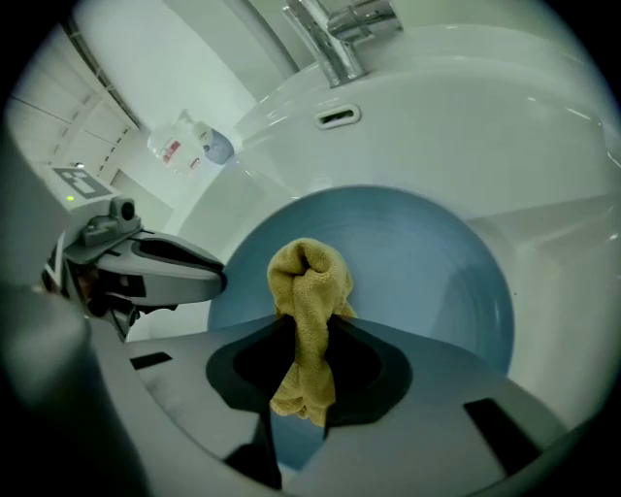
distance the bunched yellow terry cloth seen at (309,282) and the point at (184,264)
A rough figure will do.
It's about 10cm.

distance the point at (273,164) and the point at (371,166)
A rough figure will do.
It's about 19cm.

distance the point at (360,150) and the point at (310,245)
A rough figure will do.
It's about 11cm.

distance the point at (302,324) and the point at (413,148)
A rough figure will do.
It's about 16cm.

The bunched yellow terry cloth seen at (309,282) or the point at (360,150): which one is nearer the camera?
It looks like the bunched yellow terry cloth seen at (309,282) is nearer.

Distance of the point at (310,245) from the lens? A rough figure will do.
Roughly 9cm from the viewpoint.

